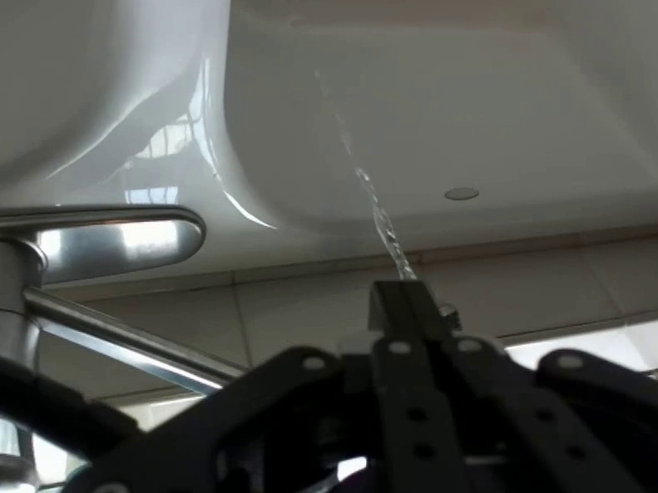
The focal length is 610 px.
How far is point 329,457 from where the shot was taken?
4.87 inches

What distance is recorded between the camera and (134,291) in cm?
41.7

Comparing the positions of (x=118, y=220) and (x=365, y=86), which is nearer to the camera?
(x=118, y=220)

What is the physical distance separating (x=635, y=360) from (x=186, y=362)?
441mm

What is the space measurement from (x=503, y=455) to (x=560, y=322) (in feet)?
1.37

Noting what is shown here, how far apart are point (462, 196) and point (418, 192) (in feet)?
0.12

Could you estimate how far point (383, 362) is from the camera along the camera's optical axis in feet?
0.40

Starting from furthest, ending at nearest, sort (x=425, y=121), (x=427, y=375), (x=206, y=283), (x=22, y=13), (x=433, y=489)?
1. (x=425, y=121)
2. (x=206, y=283)
3. (x=22, y=13)
4. (x=427, y=375)
5. (x=433, y=489)

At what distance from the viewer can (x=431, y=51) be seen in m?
0.56

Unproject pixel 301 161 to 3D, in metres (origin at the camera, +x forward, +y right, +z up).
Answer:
(0.433, -0.020, 0.060)

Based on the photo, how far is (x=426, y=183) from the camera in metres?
0.47

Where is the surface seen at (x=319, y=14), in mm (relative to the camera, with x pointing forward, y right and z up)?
(534, -9, 201)

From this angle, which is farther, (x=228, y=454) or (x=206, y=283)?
(x=206, y=283)

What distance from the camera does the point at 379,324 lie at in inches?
5.88

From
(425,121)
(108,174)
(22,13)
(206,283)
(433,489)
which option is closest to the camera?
(433,489)

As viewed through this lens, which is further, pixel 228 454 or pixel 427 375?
pixel 427 375

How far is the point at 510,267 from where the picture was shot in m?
0.51

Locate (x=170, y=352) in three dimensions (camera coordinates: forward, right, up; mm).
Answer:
(304, -80, -54)

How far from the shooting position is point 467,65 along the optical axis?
55.7 cm

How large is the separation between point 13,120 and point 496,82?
404 millimetres

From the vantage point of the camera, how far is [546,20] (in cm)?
60.4

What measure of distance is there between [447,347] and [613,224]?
0.47 m

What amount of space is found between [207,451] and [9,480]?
0.454 ft
